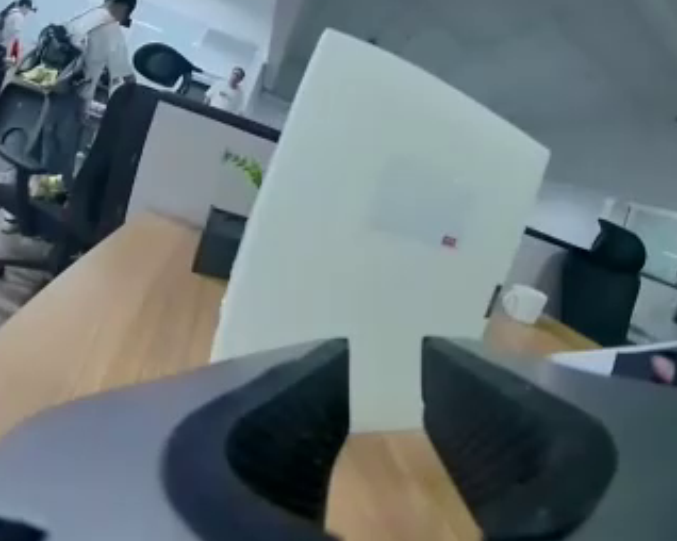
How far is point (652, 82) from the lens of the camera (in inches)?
93.31

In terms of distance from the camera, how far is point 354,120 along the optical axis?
19.2 centimetres

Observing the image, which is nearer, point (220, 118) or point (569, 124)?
point (220, 118)

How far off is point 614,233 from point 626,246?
91 millimetres

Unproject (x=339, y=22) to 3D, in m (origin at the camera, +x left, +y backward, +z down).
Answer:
(0.083, -3.856, -3.651)

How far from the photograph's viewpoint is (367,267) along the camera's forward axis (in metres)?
0.232

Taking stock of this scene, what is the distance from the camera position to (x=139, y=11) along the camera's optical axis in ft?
11.221

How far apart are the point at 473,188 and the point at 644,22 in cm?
390.2

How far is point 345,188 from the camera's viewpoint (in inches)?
8.18

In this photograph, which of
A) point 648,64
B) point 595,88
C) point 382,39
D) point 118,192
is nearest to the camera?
point 118,192

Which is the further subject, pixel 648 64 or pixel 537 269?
pixel 648 64

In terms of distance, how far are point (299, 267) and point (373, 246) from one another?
5.4 cm

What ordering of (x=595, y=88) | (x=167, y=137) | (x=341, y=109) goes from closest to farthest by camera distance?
(x=341, y=109) → (x=167, y=137) → (x=595, y=88)

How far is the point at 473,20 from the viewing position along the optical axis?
113.76 inches

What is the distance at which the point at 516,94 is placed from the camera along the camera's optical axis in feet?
13.754

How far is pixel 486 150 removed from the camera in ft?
0.737

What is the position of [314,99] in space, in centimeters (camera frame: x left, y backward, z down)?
(1.8, -18.1, -10.6)

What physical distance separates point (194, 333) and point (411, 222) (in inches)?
10.92

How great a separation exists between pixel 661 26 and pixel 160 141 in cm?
415.4

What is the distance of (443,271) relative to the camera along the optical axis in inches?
9.95

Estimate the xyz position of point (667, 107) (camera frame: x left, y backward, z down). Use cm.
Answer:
(-449.5, -263.8, -193.9)

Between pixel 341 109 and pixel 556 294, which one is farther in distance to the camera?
pixel 556 294

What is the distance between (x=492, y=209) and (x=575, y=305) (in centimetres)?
105.9
